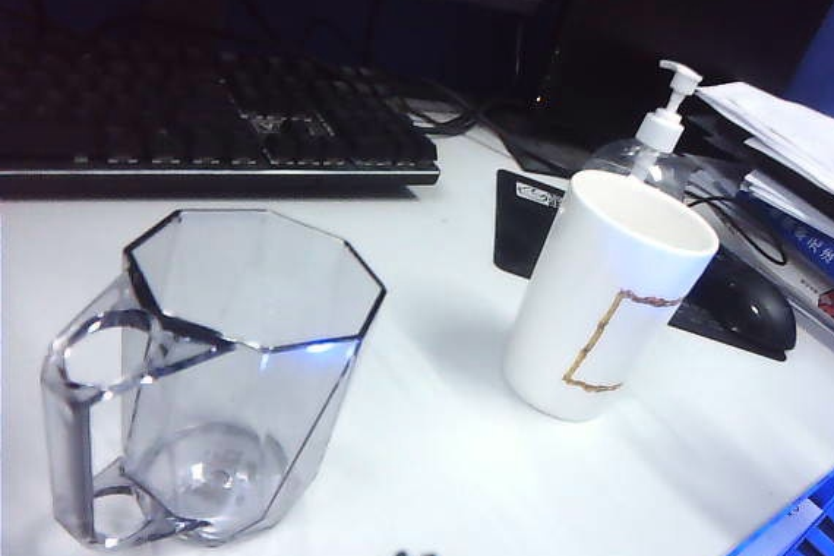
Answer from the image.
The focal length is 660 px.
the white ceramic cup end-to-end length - 140 millimetres
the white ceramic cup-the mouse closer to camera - The white ceramic cup
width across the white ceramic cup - 72 millimetres
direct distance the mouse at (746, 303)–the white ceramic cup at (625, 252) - 271 millimetres
